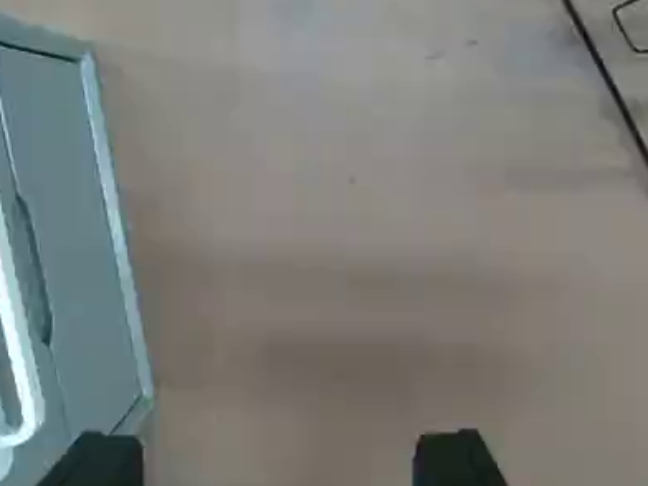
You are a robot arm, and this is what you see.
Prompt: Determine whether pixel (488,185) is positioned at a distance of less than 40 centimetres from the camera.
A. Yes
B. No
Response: B.

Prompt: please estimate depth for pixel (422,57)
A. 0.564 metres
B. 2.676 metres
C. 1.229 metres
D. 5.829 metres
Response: A.

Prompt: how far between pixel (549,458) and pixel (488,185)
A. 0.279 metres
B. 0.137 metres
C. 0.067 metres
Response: A.

